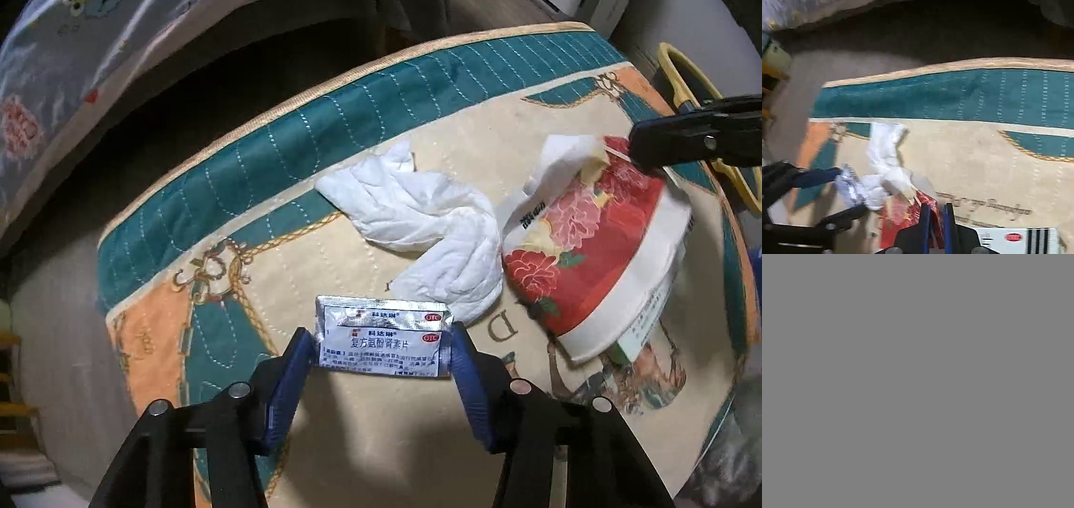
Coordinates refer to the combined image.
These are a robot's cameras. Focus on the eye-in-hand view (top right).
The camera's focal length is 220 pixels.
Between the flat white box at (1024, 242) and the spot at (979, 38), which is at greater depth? spot at (979, 38)
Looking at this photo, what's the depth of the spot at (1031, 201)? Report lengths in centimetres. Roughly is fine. 14
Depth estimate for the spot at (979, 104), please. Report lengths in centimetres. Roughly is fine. 19
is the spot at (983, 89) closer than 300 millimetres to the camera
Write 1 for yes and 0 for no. 1
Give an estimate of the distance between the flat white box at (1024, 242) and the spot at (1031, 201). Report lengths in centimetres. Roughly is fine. 4
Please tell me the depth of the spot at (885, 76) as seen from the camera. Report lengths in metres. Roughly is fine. 0.27
